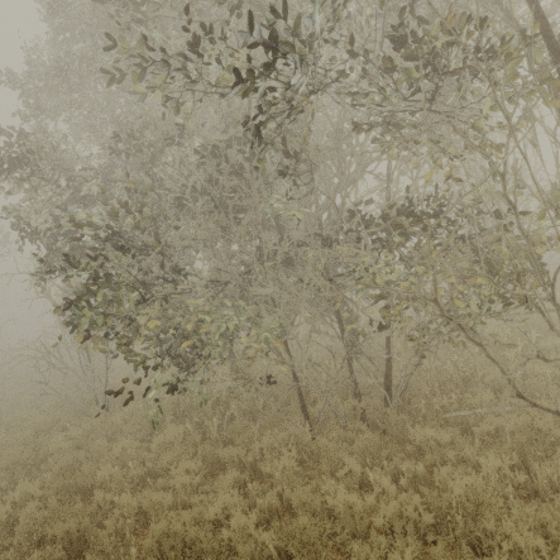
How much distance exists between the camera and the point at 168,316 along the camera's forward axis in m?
8.43

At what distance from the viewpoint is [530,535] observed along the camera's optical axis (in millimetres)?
4209

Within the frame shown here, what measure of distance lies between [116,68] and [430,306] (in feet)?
18.1

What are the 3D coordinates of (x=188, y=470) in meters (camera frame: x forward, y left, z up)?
(7.16, 1.64, -3.32)

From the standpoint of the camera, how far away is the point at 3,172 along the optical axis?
8.05 m

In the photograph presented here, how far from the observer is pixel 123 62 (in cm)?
960

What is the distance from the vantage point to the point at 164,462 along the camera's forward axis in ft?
24.1

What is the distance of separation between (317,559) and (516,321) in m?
10.3

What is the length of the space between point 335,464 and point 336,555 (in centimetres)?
149

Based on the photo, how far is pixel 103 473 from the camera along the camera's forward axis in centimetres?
735

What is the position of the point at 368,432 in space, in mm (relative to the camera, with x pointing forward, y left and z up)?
(6481, -1303, -2310)

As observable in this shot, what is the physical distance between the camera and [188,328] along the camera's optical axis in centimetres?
649

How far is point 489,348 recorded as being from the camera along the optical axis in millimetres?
10110

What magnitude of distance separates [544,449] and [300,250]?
457 centimetres

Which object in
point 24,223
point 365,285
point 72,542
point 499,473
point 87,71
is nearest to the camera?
point 365,285

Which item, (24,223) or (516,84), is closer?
(516,84)

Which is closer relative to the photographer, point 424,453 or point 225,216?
point 424,453

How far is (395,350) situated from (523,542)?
7.21 metres

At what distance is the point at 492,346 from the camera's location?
10122mm

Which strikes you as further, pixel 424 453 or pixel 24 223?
pixel 24 223

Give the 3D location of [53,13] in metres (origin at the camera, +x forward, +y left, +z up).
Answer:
(8.76, 5.38, 6.33)

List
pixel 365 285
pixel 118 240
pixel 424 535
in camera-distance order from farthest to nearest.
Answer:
1. pixel 118 240
2. pixel 424 535
3. pixel 365 285

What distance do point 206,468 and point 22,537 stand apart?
9.78 ft
